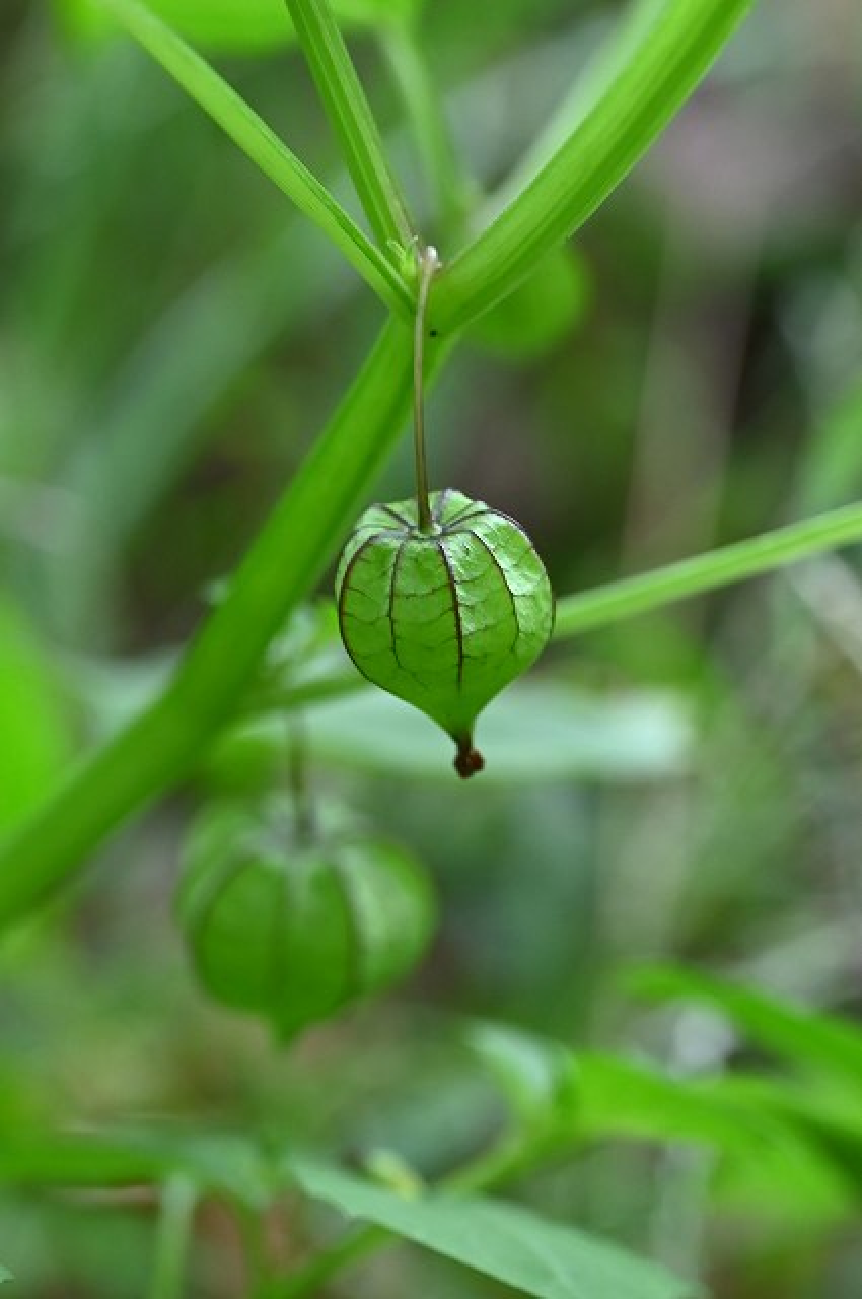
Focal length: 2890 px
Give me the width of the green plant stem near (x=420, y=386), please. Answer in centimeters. 0.1
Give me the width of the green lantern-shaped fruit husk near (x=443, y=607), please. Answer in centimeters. 1.8
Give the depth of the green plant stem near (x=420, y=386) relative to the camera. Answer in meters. 0.252
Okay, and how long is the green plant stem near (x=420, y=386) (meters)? 0.025
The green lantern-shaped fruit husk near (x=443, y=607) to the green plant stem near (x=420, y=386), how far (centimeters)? 2.4
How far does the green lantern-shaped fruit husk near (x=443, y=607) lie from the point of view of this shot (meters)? 0.238
